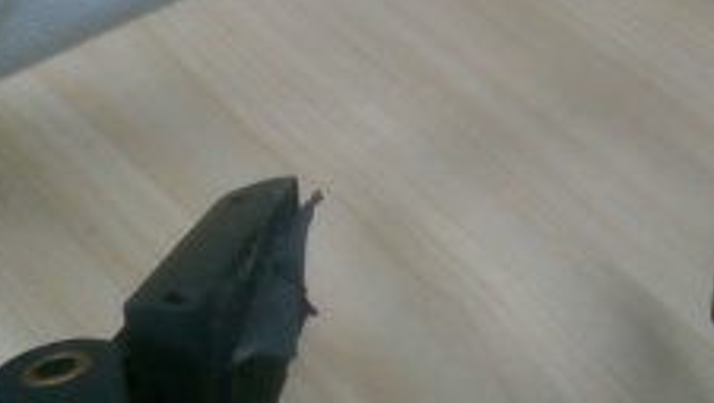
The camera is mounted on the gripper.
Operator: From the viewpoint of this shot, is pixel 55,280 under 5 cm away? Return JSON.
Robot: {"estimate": false}
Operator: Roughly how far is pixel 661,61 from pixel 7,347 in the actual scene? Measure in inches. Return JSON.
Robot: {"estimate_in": 5.5}
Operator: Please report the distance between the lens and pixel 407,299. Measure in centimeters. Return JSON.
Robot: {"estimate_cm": 12.7}
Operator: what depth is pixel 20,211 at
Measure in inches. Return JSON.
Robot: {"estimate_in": 5.6}
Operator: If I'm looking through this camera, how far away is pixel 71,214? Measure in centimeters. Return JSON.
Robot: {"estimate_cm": 14.1}
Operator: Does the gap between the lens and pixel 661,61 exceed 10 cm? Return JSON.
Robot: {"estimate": true}
